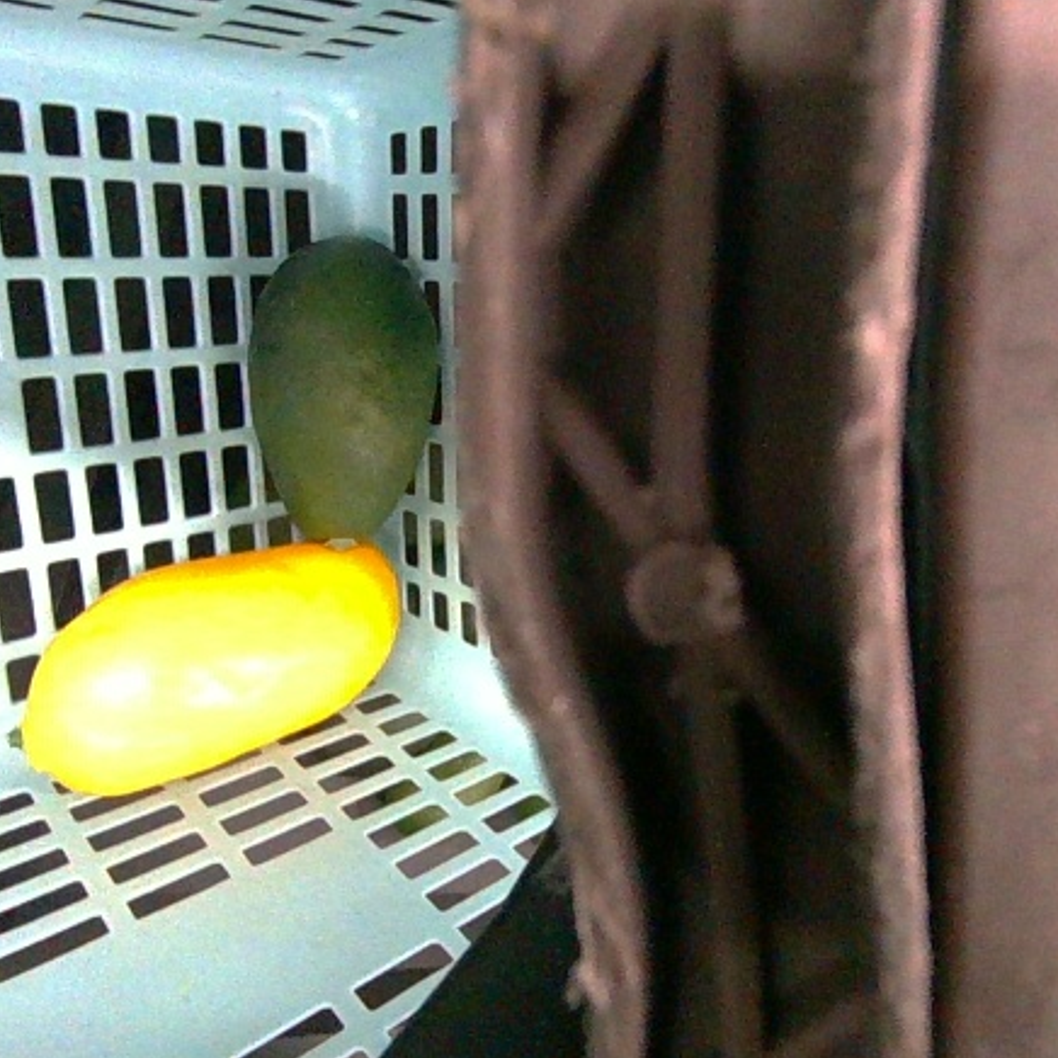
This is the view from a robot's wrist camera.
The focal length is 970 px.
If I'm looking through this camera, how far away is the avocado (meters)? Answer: 0.265
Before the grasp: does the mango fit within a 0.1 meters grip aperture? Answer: yes
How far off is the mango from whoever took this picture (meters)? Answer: 0.264
